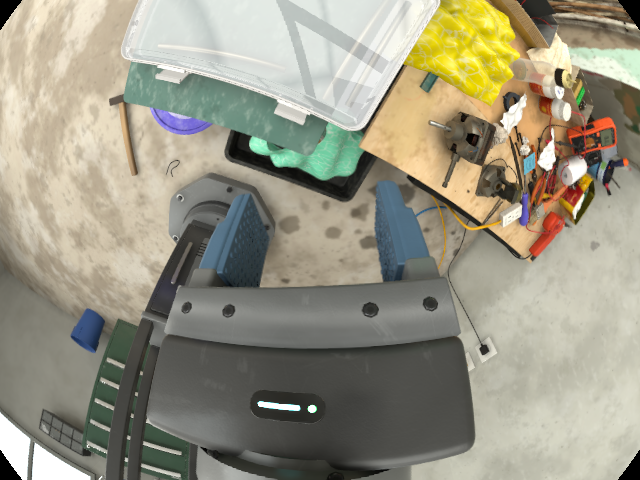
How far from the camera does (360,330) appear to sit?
2.28 inches

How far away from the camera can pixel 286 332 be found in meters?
0.06

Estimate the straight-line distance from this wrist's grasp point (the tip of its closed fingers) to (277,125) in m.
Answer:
0.16

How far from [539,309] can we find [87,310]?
2.60 metres

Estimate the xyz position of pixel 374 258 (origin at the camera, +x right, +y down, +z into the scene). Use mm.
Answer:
(226, 77, 938)

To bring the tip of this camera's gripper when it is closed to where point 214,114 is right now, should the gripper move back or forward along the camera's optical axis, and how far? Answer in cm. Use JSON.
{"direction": "forward", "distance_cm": 8.1}

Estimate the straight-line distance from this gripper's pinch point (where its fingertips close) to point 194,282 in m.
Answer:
0.08

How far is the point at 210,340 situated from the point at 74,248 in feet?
4.74

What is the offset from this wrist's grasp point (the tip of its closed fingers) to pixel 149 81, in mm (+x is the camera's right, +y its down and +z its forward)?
(-194, -166, 37)

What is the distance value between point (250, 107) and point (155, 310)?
405mm

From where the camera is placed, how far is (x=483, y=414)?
56.7 cm

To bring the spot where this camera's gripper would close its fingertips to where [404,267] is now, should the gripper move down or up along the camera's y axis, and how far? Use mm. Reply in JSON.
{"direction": "down", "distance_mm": 26}

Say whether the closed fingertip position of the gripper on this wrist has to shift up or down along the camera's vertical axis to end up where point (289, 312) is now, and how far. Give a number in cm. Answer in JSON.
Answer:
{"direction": "down", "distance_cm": 3.7}

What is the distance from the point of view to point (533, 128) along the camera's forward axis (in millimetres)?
303

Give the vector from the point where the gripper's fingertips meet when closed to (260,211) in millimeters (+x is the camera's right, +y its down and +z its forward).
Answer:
(-183, -73, 567)

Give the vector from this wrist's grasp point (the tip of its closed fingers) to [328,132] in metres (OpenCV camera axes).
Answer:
(0.020, -0.219, 0.337)

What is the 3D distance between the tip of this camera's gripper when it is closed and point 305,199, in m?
0.62

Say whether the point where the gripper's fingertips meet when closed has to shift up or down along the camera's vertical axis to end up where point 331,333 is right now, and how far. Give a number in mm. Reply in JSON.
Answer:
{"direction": "down", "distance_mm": 41}

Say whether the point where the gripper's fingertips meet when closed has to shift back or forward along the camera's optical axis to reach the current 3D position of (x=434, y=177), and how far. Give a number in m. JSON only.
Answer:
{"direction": "forward", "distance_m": 0.243}

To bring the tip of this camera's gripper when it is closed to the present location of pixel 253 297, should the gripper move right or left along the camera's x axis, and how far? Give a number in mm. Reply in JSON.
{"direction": "left", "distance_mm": 19}
